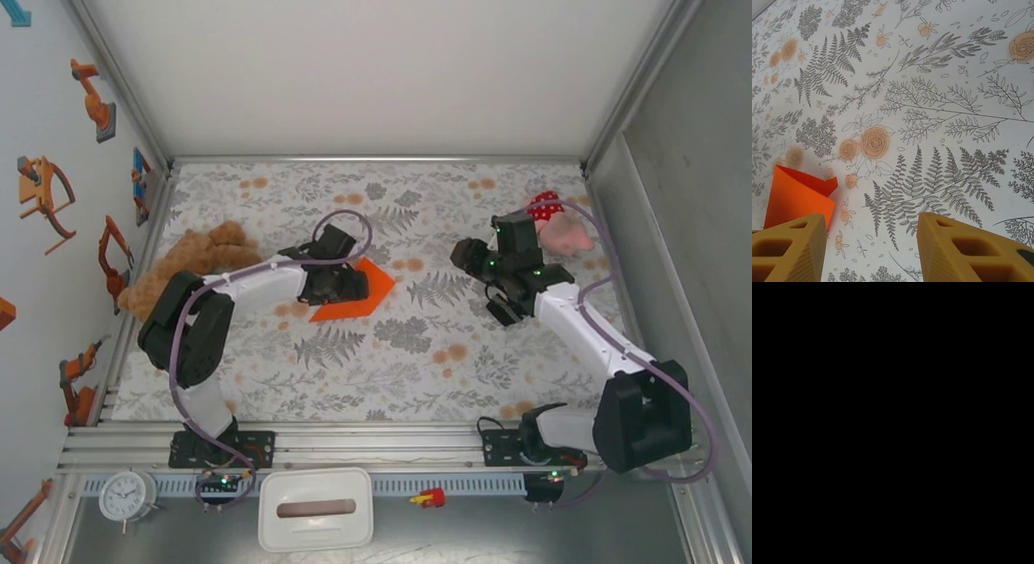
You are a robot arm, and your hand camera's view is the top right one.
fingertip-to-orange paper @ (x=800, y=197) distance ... 0.212 metres.
